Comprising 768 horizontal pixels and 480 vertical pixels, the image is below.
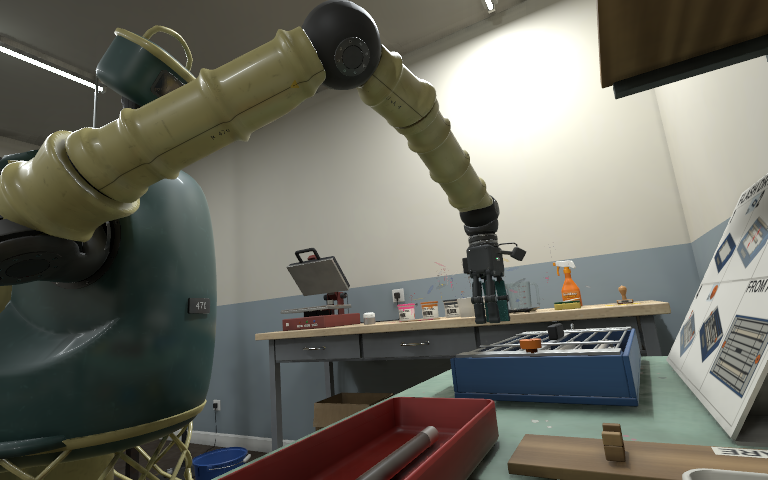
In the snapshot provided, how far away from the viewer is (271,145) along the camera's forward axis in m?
3.378

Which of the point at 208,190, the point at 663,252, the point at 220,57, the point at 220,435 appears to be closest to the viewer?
the point at 663,252

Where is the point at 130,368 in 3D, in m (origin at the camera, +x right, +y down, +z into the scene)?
(-0.389, 0.197, 0.603)

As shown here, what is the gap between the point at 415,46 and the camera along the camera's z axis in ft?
8.954

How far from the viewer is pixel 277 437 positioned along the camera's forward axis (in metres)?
2.192

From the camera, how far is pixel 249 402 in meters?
3.145

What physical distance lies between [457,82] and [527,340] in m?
2.395

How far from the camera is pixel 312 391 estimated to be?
284.9 centimetres

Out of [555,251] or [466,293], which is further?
[466,293]

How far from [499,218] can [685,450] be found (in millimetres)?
2113

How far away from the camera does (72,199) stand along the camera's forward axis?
49.1cm

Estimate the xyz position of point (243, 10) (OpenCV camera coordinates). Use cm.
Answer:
(-81.9, -133.7, 228.8)

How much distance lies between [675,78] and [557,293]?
1.537 metres

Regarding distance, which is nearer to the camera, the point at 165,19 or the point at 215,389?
the point at 165,19

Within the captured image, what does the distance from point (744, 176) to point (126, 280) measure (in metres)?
1.472

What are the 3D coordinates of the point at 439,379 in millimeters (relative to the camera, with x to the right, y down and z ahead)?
(100, 250, 704)

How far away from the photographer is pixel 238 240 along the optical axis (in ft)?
11.291

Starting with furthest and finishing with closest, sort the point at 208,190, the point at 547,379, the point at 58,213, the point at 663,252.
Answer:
the point at 208,190
the point at 663,252
the point at 58,213
the point at 547,379

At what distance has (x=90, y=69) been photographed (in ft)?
8.762

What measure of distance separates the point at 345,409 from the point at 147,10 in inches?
98.22

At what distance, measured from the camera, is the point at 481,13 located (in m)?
2.477

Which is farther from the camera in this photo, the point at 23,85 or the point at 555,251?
the point at 23,85

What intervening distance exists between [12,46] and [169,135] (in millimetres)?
2874
